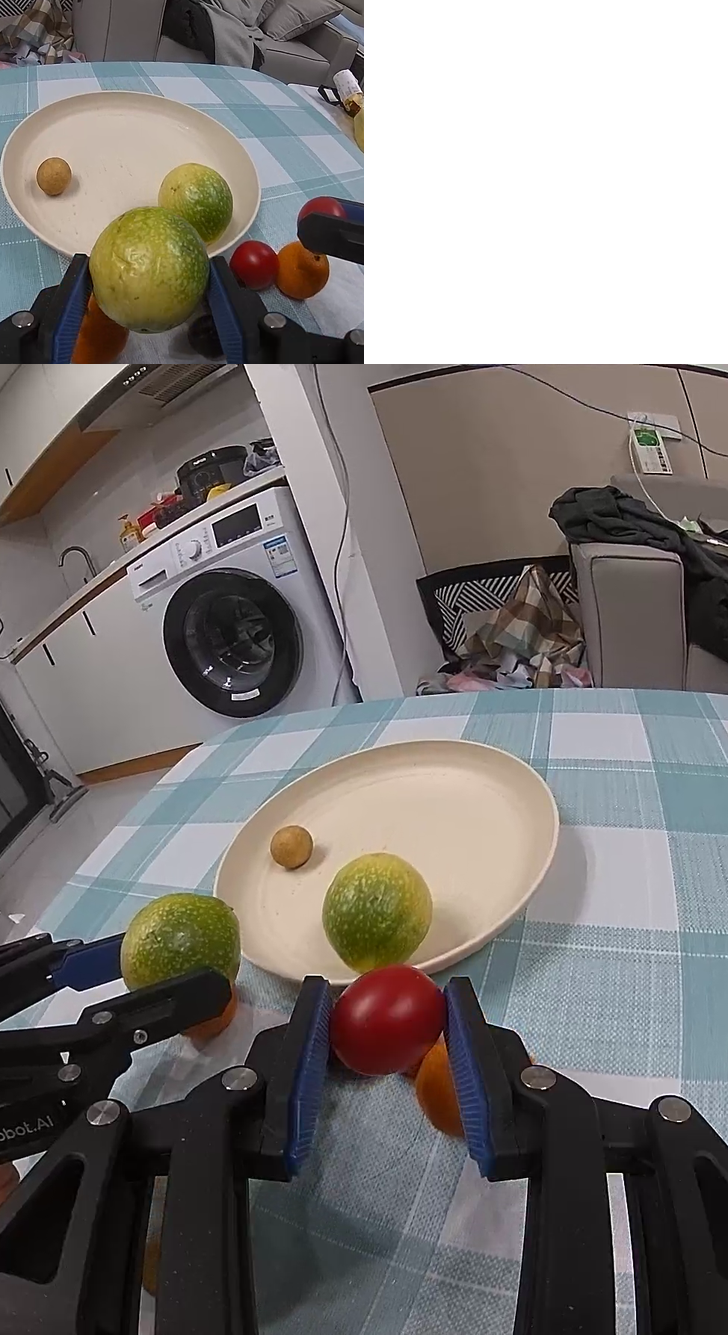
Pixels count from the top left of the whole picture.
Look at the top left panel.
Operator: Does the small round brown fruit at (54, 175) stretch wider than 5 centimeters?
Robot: No.
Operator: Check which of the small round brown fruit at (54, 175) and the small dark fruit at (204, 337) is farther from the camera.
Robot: small round brown fruit
